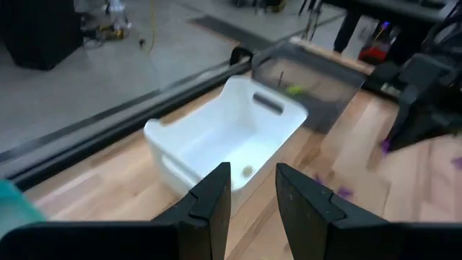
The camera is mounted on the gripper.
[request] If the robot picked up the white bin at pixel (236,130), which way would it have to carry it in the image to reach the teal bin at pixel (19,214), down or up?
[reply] Down
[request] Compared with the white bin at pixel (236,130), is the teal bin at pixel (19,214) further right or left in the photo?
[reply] Left
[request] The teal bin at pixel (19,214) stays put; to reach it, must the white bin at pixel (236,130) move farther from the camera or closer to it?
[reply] Closer
